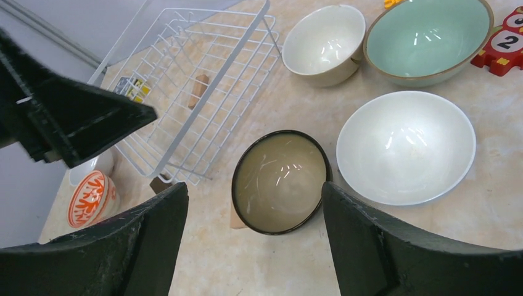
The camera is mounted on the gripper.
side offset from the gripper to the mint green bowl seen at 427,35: Right by 0.204 metres
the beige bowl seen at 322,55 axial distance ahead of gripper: 0.297 metres
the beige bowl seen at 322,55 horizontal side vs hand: Right
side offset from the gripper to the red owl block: Right by 0.258 metres
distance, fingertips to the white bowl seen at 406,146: 0.228 metres
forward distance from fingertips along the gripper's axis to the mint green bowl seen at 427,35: 0.228 metres
